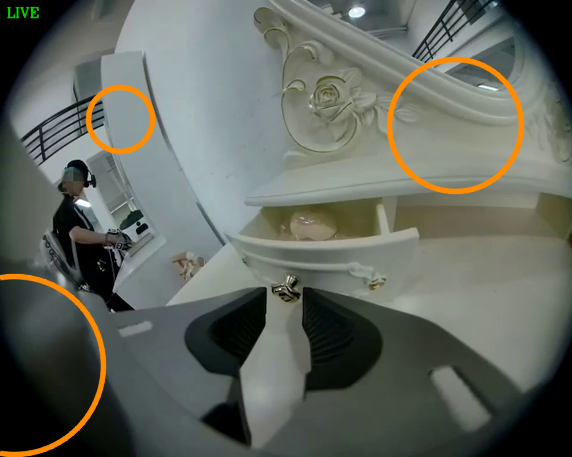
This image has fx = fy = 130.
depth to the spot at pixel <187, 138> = 17 inches
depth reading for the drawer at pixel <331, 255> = 4 inches
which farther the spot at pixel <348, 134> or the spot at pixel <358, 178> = the spot at pixel <348, 134>
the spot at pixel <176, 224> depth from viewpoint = 23 inches
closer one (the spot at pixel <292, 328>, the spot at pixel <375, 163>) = the spot at pixel <292, 328>
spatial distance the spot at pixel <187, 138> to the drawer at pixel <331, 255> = 27 inches
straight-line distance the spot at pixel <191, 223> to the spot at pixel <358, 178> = 31 inches
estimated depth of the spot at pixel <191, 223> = 25 inches
